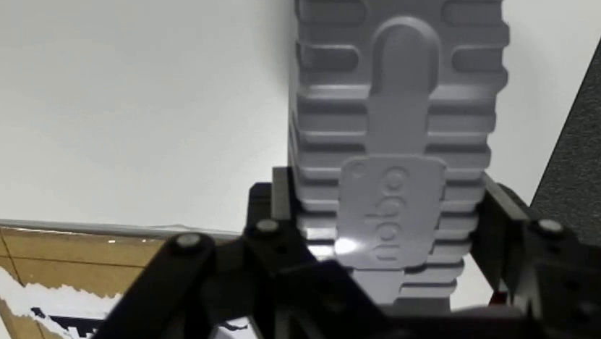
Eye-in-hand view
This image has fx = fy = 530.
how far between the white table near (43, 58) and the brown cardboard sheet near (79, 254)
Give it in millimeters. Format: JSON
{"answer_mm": 124}
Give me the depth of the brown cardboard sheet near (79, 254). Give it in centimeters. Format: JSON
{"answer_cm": 30.7}
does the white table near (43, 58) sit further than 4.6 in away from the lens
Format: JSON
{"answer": true}
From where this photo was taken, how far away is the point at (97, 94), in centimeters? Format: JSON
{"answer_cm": 24.3}
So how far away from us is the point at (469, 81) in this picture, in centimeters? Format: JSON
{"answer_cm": 13.4}
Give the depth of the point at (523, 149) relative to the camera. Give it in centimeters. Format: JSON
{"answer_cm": 25.3}
